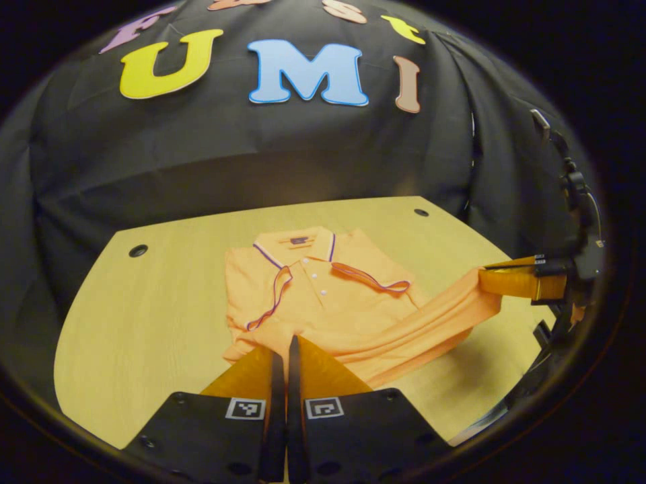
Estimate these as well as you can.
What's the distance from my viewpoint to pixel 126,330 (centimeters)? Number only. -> 20.5
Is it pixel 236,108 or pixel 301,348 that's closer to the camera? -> pixel 301,348
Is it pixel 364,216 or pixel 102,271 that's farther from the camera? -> pixel 364,216
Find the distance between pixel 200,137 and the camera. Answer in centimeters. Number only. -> 46.2
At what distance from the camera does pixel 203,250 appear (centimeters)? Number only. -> 41.9
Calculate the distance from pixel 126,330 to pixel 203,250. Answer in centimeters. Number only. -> 26.1
